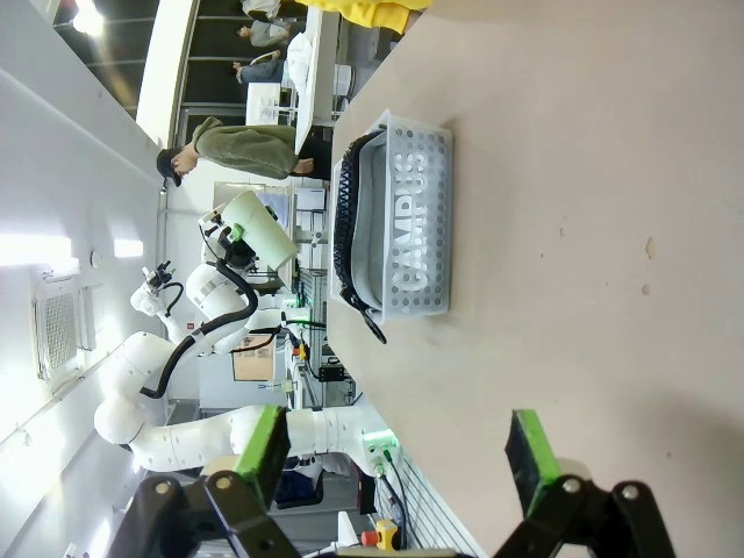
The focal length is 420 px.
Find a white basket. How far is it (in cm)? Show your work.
Position in the image: (407, 260)
Edge pixels: (400, 316), (404, 119)
Apparent span = √((404 - 400)² + (316 - 119)²) = 197 px
True span ≈ 19.8 cm
Distance from the camera = focal length × true span / apparent span = 420 × 19.8 / 197 = 42.2 cm
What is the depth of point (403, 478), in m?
0.881
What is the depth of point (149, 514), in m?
0.079
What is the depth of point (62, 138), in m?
2.186
